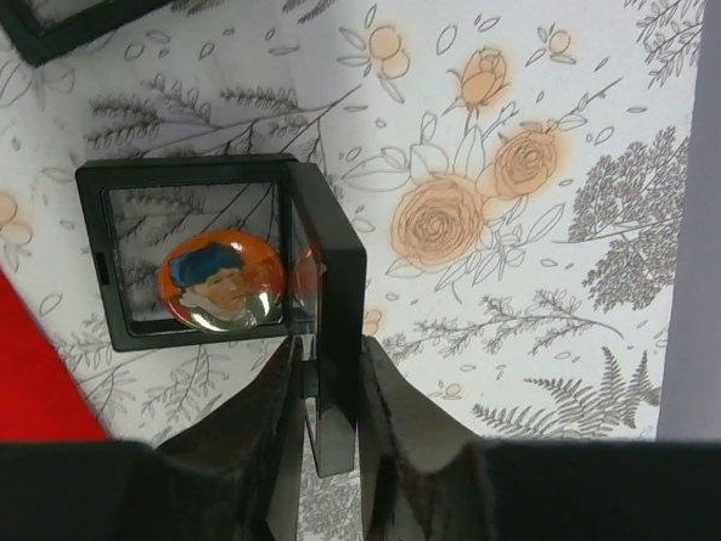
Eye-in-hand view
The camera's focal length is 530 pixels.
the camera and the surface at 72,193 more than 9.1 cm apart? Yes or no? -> Yes
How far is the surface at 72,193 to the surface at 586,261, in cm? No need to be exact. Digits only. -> 21
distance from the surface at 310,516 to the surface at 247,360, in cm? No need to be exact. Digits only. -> 12
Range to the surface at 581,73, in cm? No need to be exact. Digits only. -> 20
